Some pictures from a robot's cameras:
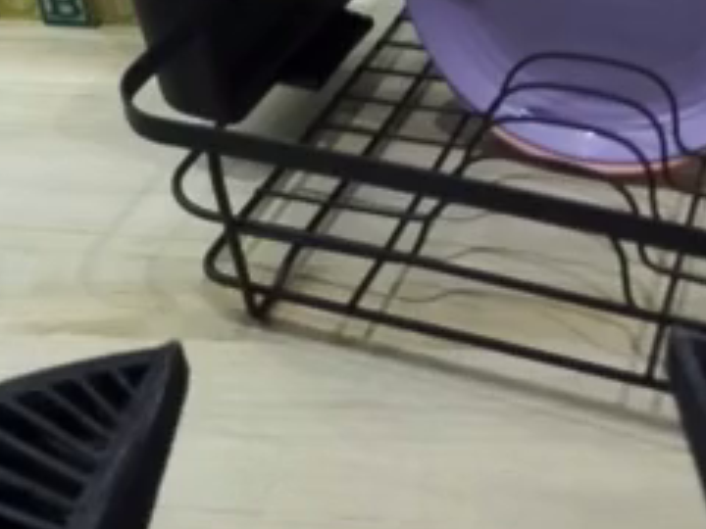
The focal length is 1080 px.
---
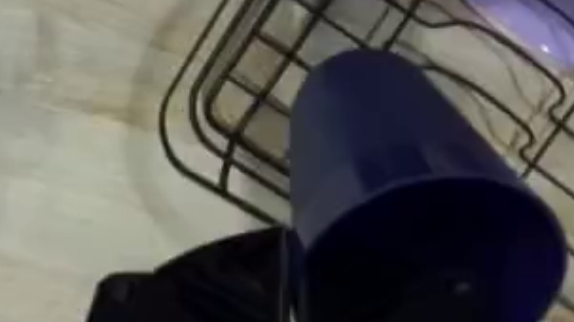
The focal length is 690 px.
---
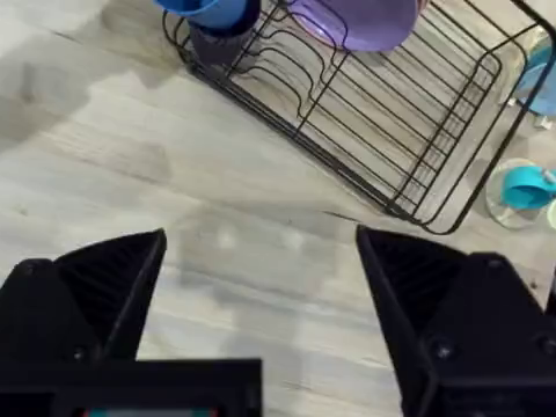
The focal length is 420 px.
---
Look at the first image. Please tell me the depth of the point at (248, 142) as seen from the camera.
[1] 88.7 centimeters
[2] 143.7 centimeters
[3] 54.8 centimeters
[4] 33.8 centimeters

[4]

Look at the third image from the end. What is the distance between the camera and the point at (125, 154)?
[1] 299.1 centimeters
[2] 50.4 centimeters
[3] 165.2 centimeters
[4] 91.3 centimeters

[2]

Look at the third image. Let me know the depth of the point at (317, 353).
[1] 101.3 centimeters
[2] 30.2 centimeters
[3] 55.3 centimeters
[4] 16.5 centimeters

[3]

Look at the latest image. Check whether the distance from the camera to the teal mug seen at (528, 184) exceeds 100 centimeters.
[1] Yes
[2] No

[2]

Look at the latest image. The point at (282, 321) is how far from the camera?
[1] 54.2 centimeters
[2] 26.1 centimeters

[1]

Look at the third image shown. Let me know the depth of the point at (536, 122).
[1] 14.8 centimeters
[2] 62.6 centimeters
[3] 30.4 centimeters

[2]

